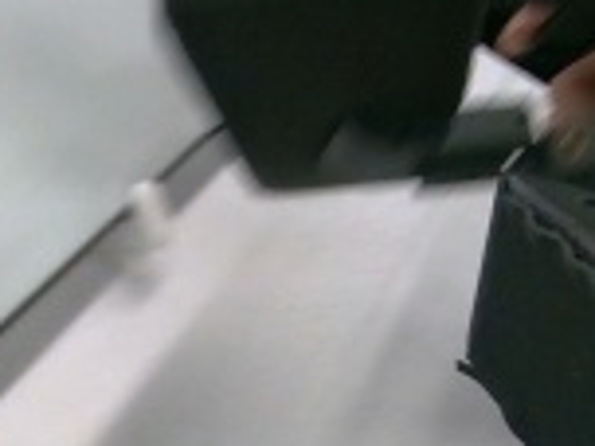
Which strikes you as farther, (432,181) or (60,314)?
(60,314)

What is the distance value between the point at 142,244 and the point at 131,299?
19mm

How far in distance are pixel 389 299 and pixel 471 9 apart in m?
0.21

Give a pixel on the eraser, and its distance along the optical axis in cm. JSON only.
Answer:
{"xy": [319, 17], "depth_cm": 14.5}

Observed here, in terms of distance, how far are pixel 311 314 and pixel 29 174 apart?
0.12 metres

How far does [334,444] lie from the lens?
0.929 ft

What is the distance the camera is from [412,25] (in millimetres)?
147

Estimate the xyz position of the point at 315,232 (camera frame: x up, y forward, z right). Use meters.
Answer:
(-0.005, 0.351, 0.006)

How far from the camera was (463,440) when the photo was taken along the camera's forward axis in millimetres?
315

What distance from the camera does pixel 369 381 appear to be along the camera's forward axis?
12.28 inches

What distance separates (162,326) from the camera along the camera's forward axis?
28.0cm

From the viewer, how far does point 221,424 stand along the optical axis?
265 millimetres

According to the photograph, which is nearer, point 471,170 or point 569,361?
point 569,361

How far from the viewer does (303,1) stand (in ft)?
0.47

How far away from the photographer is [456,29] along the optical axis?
0.15 m

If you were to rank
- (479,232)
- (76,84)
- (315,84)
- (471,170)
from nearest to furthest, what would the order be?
(315,84) < (471,170) < (76,84) < (479,232)

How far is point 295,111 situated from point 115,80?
0.620 feet

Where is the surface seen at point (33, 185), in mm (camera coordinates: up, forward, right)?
(13, 276, -88)
